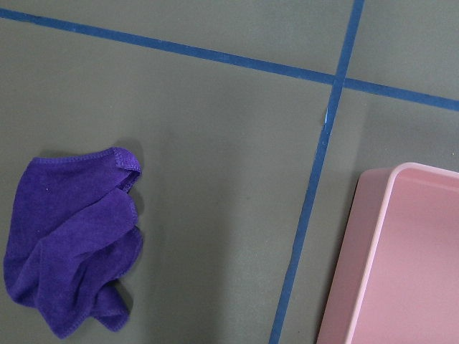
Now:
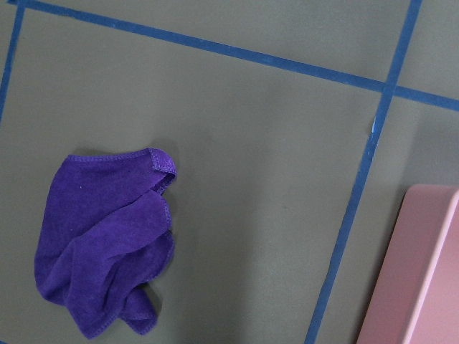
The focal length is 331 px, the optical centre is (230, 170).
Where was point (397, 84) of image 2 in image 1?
[346, 76]
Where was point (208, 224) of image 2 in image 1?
[175, 219]
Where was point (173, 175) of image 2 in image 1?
[138, 173]
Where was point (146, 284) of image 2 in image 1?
[117, 280]
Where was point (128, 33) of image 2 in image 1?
[88, 36]
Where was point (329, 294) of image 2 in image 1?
[294, 279]
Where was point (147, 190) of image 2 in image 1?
[112, 188]
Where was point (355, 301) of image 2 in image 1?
[318, 284]
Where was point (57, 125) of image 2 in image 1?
[21, 129]
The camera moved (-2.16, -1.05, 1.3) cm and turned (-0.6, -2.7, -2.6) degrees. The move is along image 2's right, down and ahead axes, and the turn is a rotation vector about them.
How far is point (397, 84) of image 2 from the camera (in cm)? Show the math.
Match in image 1: (346, 76)
Lens distortion: small
Without the rotation = (346, 76) rotated by (0.6, 2.7, 2.6) degrees = (369, 76)
Disparity in x = 369 - 397 = -28 px
Pixels from centre = 369 - 230 = 139 px
Depth = (focal length * move right - pixels from centre * move ahead) / disparity = (331 * (-2.16) - 139 * 1.3) / (-28) = (-714.96 - 180.7) / (-28) = -895.66 / (-28) = 32.0 cm
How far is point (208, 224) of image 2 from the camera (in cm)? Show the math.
Match in image 1: (175, 219)
Lens distortion: small
Without the rotation = (175, 219) rotated by (0.6, 2.7, 2.6) degrees = (189, 213)
Disparity in x = 189 - 208 = -19 px
Pixels from centre = 189 - 230 = -41 px
Depth = (focal length * move right - pixels from centre * move ahead) / disparity = (331 * (-2.16) - (-41) * 1.3) / (-19) = (-714.96 - (-53.3)) / (-19) = -661.66 / (-19) = 34.8 cm
